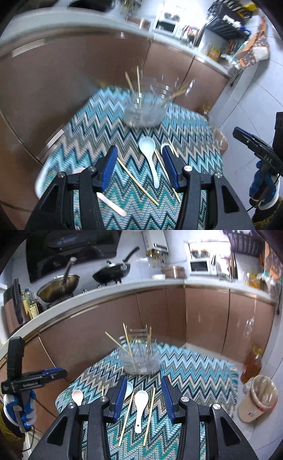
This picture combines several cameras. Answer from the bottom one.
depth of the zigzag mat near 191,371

380 millimeters

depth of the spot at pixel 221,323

787 millimeters

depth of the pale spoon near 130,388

345 millimeters

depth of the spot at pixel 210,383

314 millimeters

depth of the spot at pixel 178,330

1033 millimeters

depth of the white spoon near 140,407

291 millimeters

